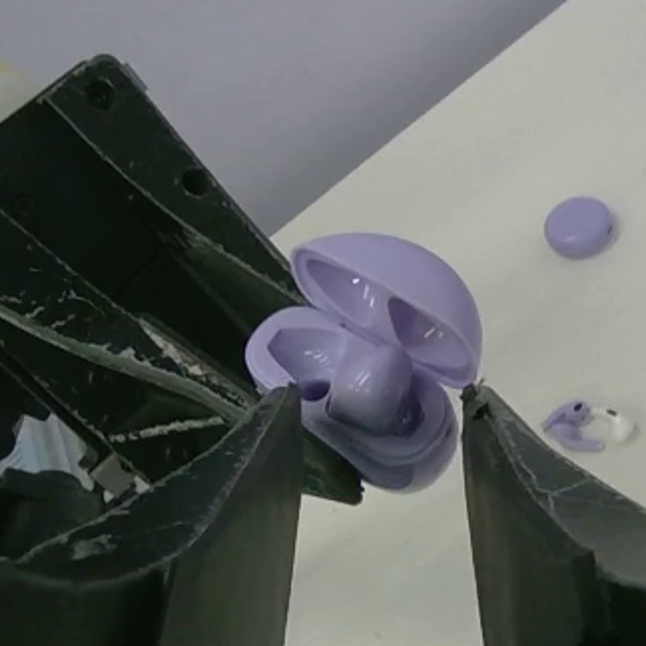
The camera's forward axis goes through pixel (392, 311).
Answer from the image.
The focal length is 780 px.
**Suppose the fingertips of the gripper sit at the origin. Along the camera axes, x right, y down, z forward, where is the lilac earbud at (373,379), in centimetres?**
-0.2, -0.4, -0.5

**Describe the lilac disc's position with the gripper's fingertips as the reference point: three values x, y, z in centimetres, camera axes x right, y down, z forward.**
13.6, -7.7, 41.5

